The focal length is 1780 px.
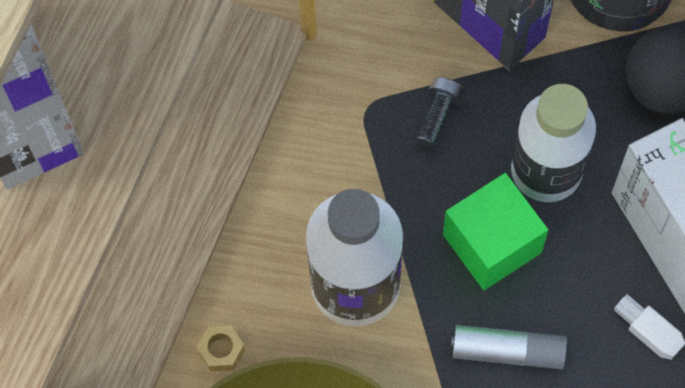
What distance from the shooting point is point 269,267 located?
3.796 feet

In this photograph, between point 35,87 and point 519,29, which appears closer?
point 35,87

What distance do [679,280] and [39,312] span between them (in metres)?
0.43

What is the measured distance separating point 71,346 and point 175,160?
141 millimetres

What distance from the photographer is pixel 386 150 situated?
1.18 metres

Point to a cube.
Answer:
(494, 231)

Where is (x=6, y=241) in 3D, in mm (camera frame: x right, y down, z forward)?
(-169, 24, 898)

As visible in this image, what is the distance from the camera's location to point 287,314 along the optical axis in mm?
1146

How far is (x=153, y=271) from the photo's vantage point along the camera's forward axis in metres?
1.15

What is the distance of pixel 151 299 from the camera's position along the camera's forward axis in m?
1.14

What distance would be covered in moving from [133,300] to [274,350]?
0.10 meters

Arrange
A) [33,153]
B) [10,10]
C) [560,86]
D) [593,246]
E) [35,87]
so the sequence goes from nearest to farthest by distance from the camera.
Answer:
[10,10]
[35,87]
[33,153]
[560,86]
[593,246]

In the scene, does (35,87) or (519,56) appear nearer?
(35,87)

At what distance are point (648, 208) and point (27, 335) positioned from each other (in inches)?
16.54

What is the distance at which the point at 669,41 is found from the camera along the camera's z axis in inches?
45.15

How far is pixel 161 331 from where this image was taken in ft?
3.72

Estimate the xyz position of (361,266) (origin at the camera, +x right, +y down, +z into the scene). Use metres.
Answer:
(0.011, 0.042, 1.047)

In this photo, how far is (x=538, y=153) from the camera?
1102mm

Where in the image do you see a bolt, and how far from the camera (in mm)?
(439,107), 1176 mm
